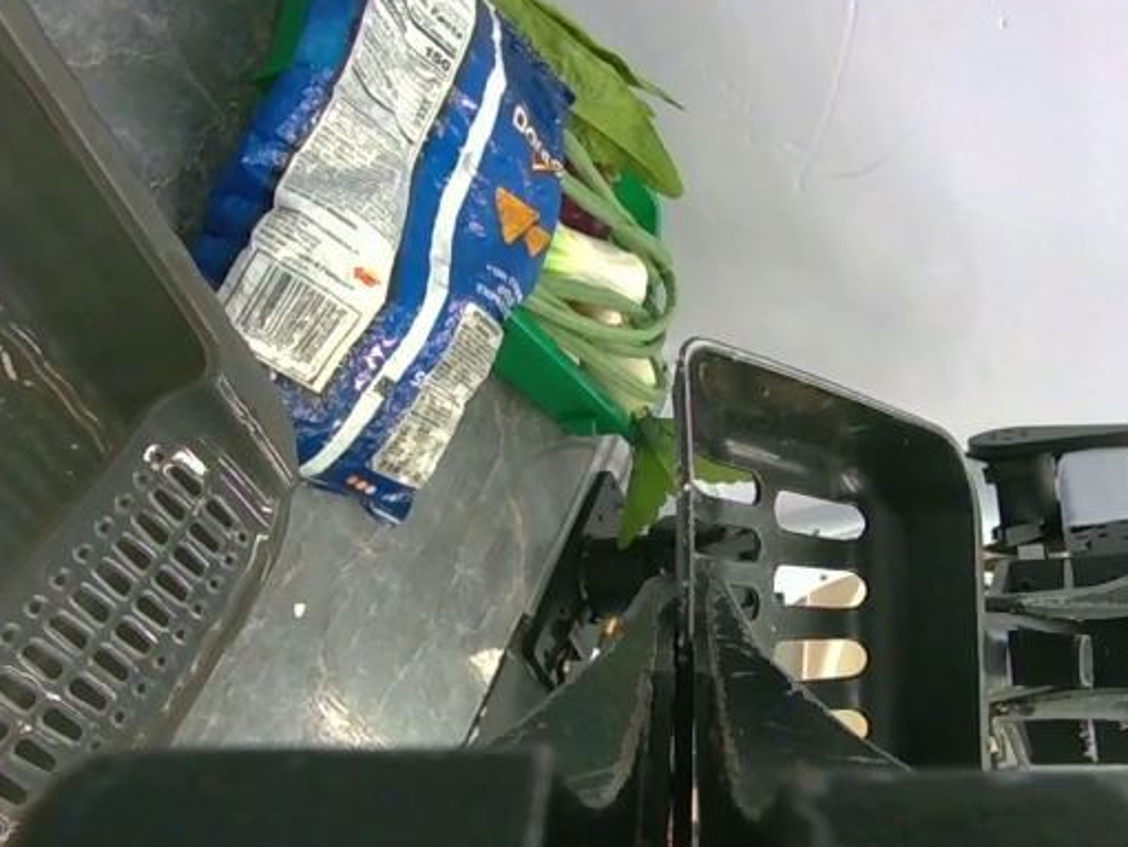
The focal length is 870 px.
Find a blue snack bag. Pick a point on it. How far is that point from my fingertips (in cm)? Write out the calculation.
Where the fingertips would meet: pixel (681, 586), depth ≈ 14.9 cm
Blue snack bag: pixel (383, 206), depth ≈ 39.5 cm
Forward = object depth - fingertip depth = 39.5 - 14.9 = 24.6 cm
Right of the fingertips ≈ -14.0 cm
Down from the fingertips ≈ -14.1 cm
Total distance = sqrt(forward^2 + right^2 + down^2) = sqrt(24.6^2 + (-14.0)^2 + (-14.1)^2) = 31.6 cm
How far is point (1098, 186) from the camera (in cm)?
71.8
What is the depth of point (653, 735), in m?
0.08
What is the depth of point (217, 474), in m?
0.29
